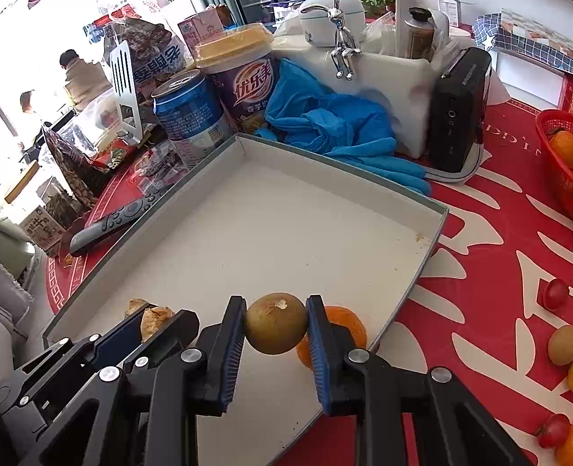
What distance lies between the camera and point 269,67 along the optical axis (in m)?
0.228

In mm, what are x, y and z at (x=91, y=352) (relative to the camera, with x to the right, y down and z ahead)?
(-106, 65, 111)

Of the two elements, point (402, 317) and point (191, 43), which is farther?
point (191, 43)

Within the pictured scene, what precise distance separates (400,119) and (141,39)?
351 mm

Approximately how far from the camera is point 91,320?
0.662ft

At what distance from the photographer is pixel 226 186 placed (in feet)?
0.856

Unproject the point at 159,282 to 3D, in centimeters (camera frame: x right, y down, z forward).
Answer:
(-10.6, 4.1, 20.9)

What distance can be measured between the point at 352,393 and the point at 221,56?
0.832 ft

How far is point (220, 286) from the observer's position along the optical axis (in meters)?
0.193

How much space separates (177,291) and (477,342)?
0.708 ft

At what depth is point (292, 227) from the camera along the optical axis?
0.693ft

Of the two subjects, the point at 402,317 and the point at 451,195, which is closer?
the point at 402,317

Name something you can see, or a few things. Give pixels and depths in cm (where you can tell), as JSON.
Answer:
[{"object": "round brown-green fruit", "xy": [276, 322], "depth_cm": 10.3}, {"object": "kiwi", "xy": [564, 345]}, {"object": "orange", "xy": [344, 322]}]

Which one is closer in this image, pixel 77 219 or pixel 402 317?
pixel 402 317

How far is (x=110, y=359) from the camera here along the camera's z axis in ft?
0.382

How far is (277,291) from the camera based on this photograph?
0.593 ft

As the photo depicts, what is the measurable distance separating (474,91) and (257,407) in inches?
10.28

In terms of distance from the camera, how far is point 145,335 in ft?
0.426
